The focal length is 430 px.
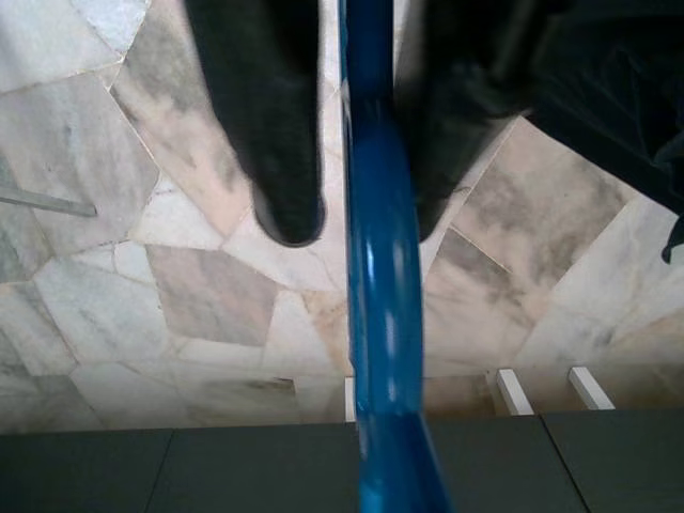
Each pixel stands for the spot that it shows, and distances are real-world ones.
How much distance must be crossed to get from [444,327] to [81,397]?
98.3 centimetres

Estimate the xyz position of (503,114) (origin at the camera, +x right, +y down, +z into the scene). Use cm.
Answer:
(2.5, -2.3, 6.7)

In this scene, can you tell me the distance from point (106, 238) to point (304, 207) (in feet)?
3.141

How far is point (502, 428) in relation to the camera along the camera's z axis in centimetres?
85.1

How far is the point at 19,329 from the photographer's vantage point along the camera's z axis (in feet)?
3.384

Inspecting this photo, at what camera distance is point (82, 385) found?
44.74 inches

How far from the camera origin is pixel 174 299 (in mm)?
992

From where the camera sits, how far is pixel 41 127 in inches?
30.89

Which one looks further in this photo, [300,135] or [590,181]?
[590,181]

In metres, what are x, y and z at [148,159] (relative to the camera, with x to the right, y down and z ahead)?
(-0.366, -0.192, 0.814)

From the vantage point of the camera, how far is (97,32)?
70.3 centimetres

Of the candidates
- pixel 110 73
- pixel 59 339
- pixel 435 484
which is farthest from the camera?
pixel 59 339

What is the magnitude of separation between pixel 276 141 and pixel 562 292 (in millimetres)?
1084

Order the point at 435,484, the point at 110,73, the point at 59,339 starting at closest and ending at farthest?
the point at 435,484
the point at 110,73
the point at 59,339

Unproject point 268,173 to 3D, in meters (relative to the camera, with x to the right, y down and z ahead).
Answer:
(-0.012, -0.014, 0.069)

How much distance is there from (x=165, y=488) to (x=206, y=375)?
14.19 inches

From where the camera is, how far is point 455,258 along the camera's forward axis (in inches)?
36.59

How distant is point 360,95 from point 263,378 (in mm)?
1141

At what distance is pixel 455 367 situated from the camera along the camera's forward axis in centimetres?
109.7

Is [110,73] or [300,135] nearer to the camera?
[300,135]

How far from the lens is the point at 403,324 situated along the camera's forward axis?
5.8 cm

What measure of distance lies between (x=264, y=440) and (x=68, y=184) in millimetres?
637

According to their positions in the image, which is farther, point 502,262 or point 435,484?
point 502,262
